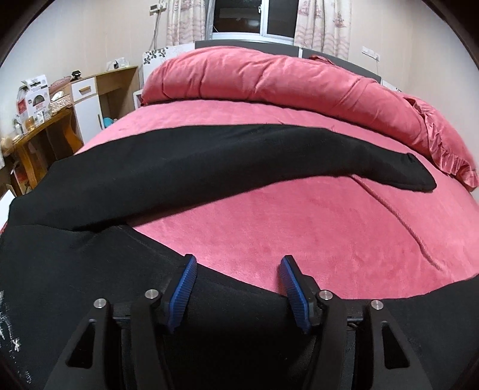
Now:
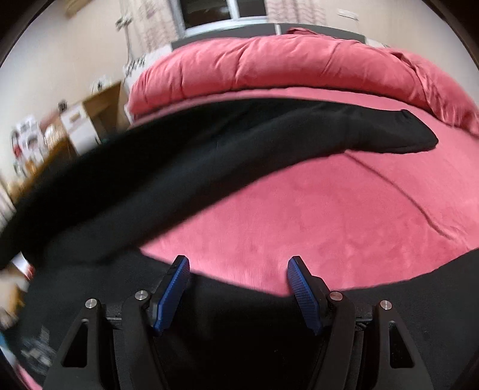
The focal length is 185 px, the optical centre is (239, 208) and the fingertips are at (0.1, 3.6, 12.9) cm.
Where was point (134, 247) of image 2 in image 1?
[128, 226]
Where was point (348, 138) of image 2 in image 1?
[360, 164]
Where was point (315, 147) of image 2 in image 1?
[328, 166]
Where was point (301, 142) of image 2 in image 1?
[318, 157]
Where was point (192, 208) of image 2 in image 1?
[200, 196]
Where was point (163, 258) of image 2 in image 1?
[164, 244]
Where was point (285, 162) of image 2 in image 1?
[299, 173]
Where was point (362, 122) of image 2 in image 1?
[373, 153]
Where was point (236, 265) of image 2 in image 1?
[248, 265]
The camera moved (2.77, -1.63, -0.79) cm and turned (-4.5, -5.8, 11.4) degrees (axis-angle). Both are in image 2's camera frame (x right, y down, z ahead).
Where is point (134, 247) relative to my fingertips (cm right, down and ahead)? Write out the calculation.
Match in image 1: (128, 226)
Lens distortion: too large to triangulate
Depth by eye ~ 15.6 cm
Right of the camera ~ -10.3 cm
Down from the camera ~ 3.8 cm
From the fingertips = (right, down, depth) - fingertips = (-10.3, 3.8, 15.6) - (0.1, 3.6, 12.9) = (-10.4, 0.2, 2.7) cm
Is that point where the fingertips would close? no
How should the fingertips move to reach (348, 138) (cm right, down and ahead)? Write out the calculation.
Match in image 1: (360, 164)
Lens distortion: too large to triangulate
Depth by eye ~ 18.8 cm
Right of the camera ~ 13.4 cm
Down from the camera ~ -8.6 cm
From the fingertips = (right, down, depth) - fingertips = (13.4, -8.6, 18.8) - (0.1, 3.6, 12.9) = (13.3, -12.2, 5.9) cm
Is that point where the fingertips would close? no
